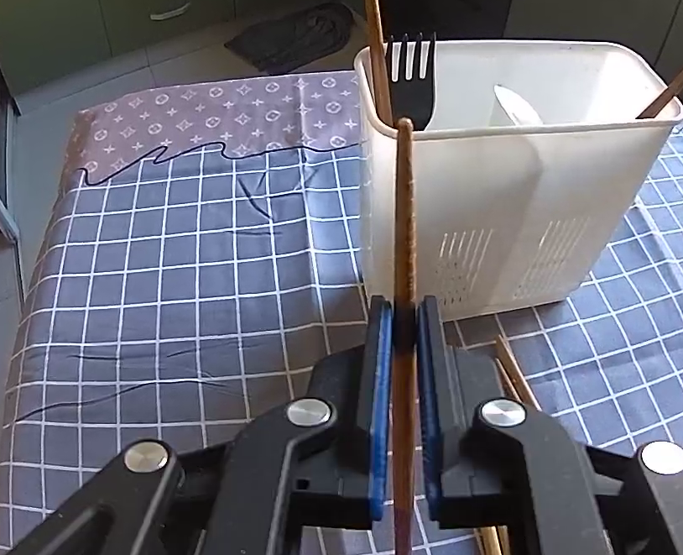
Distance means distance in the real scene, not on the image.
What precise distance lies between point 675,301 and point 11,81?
6.213ft

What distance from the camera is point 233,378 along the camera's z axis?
11.56 inches

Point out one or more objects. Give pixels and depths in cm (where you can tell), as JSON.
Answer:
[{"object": "white slotted utensil caddy", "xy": [515, 175], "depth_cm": 19.9}, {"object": "black fork", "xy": [410, 74], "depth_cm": 21.9}, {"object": "dark brown chopstick", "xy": [404, 225]}, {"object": "table", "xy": [171, 275], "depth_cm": 33.4}]

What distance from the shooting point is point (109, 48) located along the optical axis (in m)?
1.533

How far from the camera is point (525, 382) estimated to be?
0.930 feet

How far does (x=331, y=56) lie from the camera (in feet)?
5.550

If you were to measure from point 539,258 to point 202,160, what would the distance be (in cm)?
26.6

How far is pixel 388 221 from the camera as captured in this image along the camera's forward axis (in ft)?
0.716

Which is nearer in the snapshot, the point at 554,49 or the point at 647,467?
the point at 647,467

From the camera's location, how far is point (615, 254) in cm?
33.6

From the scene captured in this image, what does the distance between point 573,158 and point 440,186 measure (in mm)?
58

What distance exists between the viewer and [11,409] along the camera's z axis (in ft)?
0.921

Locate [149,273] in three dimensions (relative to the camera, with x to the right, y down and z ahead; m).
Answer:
(-0.130, 0.001, 0.334)

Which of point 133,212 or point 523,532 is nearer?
point 523,532

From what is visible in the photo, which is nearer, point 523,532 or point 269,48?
point 523,532

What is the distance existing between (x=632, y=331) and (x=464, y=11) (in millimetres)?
1170

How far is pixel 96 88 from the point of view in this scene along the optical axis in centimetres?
160.7

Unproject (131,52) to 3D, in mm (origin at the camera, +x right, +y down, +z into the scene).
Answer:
(-767, -754, 1593)
